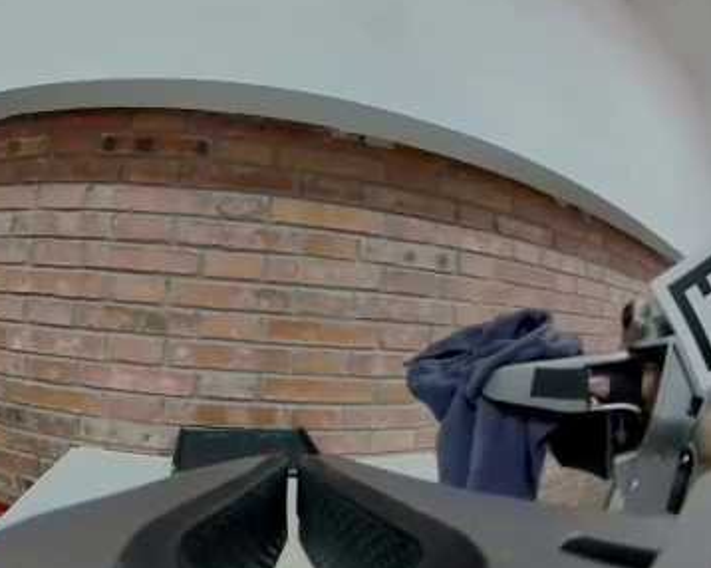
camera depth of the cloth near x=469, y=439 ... 20.7 centimeters.
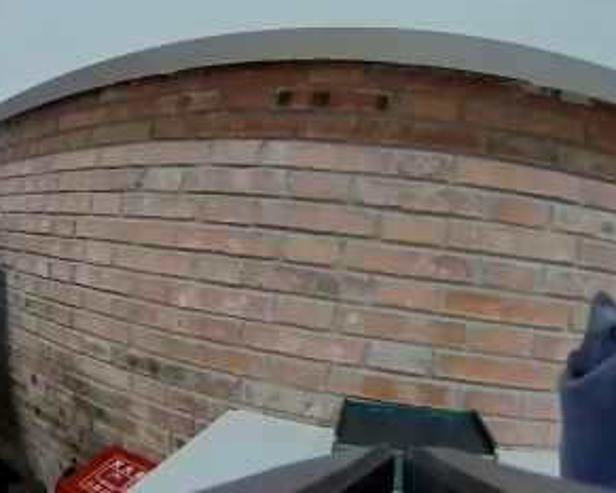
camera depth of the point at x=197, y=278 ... 67.6 centimeters.
